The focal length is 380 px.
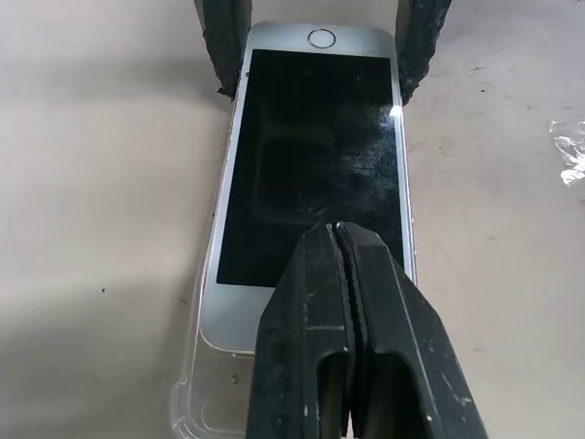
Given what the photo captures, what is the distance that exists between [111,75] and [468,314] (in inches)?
6.32

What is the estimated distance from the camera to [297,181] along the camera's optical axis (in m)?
0.12

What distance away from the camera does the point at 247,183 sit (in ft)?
0.38

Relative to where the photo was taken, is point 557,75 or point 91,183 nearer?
point 91,183

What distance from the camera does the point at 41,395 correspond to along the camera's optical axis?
0.330 ft

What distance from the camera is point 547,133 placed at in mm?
144

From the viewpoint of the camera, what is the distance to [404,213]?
11.1 cm

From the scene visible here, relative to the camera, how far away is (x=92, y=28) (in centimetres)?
17.0

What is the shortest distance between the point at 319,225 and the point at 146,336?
5.9cm

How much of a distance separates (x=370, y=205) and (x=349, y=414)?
0.06 meters

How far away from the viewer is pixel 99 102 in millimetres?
150

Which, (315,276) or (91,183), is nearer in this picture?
(315,276)

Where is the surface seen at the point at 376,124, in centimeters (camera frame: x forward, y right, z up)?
(12.7, 2.8, 3.2)

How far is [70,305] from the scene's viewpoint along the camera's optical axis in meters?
0.11

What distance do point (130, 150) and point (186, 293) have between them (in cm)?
6.1

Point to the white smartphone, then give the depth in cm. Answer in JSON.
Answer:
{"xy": [312, 160], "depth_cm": 12.0}

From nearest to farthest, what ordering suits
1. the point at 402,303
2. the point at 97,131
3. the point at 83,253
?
the point at 402,303 → the point at 83,253 → the point at 97,131

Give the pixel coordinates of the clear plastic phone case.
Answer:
(197, 413)

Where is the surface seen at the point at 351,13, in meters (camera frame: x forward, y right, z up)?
(0.178, 0.028, 0.098)
